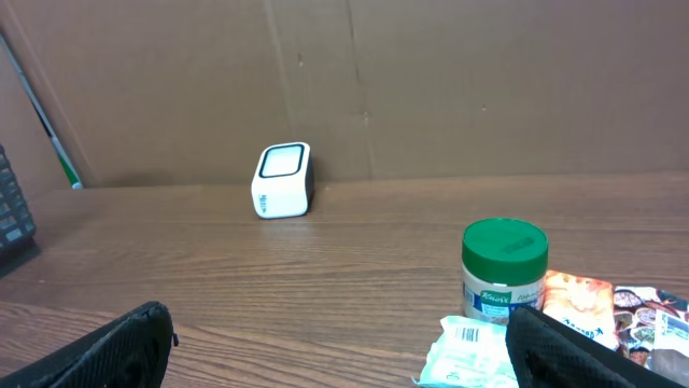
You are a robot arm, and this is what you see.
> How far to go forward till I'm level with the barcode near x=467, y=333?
Roughly 0.141 m ahead of the tips.
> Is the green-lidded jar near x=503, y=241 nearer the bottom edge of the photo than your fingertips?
No.
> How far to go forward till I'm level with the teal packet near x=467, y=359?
Roughly 0.117 m ahead of the tips.
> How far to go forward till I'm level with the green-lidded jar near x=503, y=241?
Roughly 0.171 m ahead of the tips.
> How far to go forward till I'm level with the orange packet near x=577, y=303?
Roughly 0.151 m ahead of the tips.
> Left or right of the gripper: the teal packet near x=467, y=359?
I'd say right.
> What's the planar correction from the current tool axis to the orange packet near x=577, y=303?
In the end effector's frame, pointing the fingers straight at the orange packet near x=577, y=303 calls for a shift of 0.193 m right and 0.130 m down.
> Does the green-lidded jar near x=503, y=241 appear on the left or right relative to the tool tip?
I'm going with right.
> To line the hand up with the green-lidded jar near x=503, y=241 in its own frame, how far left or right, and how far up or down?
The gripper should go 0.131 m right and 0.083 m down.
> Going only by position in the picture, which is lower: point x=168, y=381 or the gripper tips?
In the picture, point x=168, y=381 appears lower than the gripper tips.
